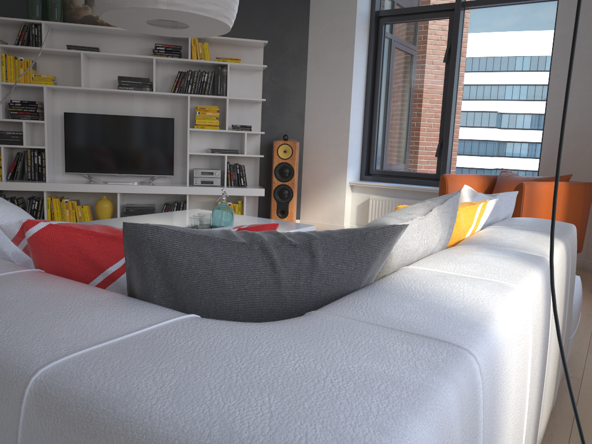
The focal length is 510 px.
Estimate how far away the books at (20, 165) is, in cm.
522.9
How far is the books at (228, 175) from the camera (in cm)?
567.2
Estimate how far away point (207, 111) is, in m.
5.551
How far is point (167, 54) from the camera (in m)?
5.361
